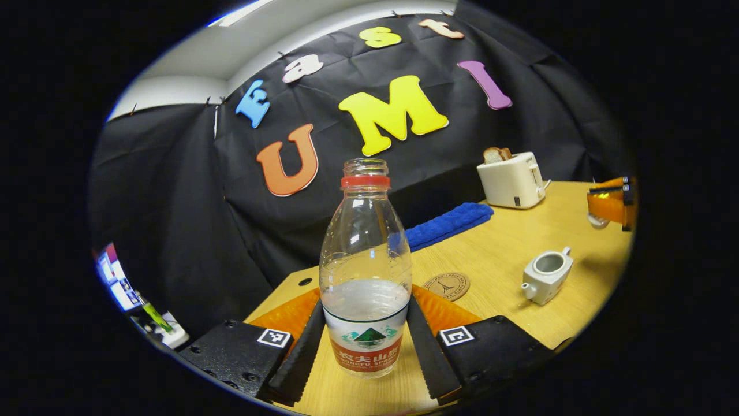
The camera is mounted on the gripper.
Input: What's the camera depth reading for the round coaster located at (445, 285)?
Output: Its depth is about 27.7 centimetres.
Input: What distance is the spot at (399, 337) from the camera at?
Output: It's about 9.4 centimetres away.
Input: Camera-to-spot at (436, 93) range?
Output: Estimated at 51.5 centimetres.
